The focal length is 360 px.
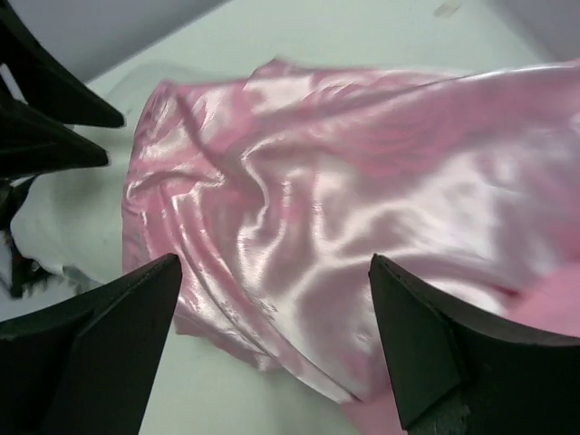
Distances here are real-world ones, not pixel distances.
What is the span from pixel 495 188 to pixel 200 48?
573 mm

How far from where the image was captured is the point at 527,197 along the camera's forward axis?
0.805 feet

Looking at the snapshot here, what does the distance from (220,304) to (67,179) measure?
226 millimetres

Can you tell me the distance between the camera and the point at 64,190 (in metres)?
0.363

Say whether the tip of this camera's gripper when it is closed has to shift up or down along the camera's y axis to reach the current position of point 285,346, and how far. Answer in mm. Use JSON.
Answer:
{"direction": "down", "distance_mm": 73}

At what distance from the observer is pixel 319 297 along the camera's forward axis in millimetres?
244

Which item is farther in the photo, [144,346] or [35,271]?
[35,271]

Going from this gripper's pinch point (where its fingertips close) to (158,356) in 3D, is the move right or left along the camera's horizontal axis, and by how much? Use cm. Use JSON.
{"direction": "left", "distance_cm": 4.1}

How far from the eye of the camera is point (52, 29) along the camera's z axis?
25.28 inches

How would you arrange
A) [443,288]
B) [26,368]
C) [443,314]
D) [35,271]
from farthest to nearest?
[35,271] > [443,288] > [443,314] > [26,368]

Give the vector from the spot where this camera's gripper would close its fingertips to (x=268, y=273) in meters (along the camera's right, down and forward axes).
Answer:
(-0.009, 0.020, 0.110)

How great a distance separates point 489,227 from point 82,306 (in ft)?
0.791

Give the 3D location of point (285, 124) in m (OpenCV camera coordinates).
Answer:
(-0.004, -0.076, 0.275)

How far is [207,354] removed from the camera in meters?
0.450

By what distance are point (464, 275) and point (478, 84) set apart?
14.1 centimetres

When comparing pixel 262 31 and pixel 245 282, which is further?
pixel 262 31

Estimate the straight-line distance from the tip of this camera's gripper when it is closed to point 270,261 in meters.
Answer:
0.114

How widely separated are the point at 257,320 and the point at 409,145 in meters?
0.170

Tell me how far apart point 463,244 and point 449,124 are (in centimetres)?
8.9

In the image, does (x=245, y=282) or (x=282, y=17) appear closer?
(x=245, y=282)

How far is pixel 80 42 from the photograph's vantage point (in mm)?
670

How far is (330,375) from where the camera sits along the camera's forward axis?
0.836 ft

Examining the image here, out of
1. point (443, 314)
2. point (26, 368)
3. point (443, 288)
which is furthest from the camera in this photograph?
point (443, 288)

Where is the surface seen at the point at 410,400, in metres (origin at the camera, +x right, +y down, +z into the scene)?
(0.035, 0.051, 0.102)

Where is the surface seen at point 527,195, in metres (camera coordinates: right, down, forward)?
(0.166, -0.019, 0.246)

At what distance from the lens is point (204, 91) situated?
287 millimetres

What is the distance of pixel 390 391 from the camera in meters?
0.245
